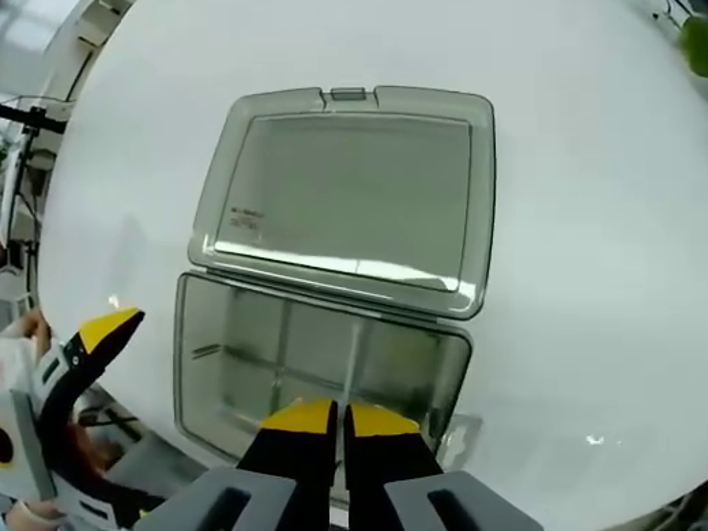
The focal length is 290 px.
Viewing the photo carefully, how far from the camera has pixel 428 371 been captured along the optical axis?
0.159m

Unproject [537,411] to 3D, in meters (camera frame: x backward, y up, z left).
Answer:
(-0.140, -0.092, -0.119)

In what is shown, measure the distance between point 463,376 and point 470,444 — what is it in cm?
8.3

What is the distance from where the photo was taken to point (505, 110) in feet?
0.498

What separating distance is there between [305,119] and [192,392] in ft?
0.644

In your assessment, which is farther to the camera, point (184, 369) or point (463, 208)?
point (184, 369)

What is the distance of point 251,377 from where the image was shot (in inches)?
7.39

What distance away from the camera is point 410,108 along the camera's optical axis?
0.142 m

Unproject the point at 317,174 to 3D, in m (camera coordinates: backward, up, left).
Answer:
(-0.156, 0.051, 0.020)

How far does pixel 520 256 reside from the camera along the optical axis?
0.489 ft

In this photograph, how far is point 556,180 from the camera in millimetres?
143

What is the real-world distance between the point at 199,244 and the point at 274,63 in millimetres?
167

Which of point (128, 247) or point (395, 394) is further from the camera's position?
point (128, 247)

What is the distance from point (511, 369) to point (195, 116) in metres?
0.324

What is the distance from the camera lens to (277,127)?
0.164 meters

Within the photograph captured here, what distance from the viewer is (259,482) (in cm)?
5.0

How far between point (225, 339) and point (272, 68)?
0.224 m

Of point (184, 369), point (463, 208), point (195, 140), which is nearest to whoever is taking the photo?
point (463, 208)

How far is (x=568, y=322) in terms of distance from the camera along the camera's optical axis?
0.455 feet

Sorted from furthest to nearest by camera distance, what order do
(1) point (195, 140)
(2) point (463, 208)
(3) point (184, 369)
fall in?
(1) point (195, 140), (3) point (184, 369), (2) point (463, 208)

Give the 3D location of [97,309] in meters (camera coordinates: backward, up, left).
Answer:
(-0.250, -0.053, 0.319)

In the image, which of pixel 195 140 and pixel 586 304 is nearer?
pixel 586 304

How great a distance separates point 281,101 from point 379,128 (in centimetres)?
6.7
